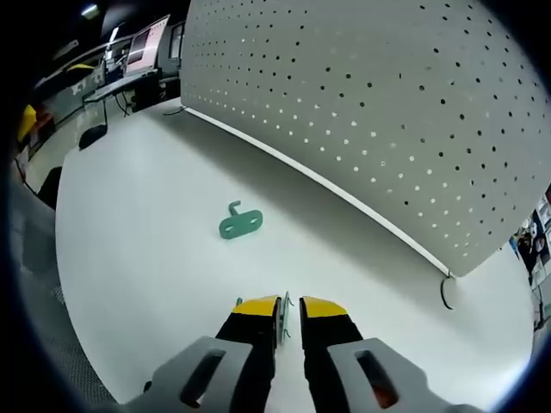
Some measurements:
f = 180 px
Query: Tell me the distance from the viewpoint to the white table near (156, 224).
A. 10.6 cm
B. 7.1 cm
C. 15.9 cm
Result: C. 15.9 cm
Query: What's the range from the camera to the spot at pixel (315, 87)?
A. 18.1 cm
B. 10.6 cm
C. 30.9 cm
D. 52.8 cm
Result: A. 18.1 cm
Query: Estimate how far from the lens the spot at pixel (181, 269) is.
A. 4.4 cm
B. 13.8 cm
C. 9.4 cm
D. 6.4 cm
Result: B. 13.8 cm
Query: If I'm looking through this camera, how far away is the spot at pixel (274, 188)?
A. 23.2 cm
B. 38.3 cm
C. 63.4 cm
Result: A. 23.2 cm
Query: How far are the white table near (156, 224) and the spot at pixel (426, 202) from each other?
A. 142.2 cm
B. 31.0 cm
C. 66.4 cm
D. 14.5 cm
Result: B. 31.0 cm
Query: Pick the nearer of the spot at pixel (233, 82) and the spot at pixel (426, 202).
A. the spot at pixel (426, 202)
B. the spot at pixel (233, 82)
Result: A. the spot at pixel (426, 202)
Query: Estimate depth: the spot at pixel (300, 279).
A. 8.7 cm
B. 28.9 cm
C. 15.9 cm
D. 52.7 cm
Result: C. 15.9 cm
